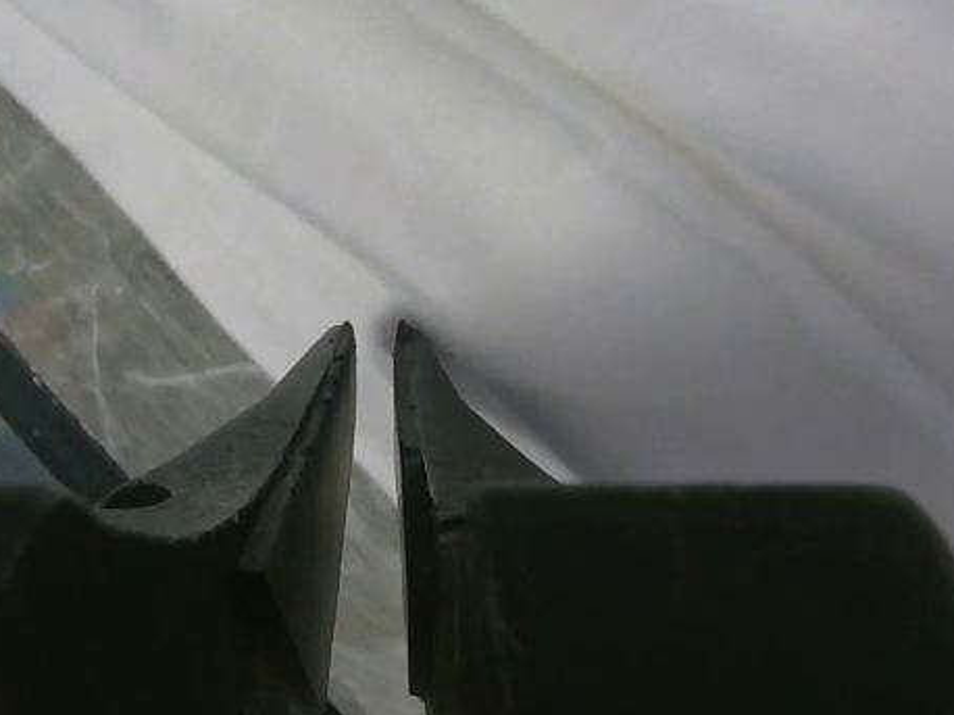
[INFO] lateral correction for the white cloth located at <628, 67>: Right
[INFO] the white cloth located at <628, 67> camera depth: 4.0 inches
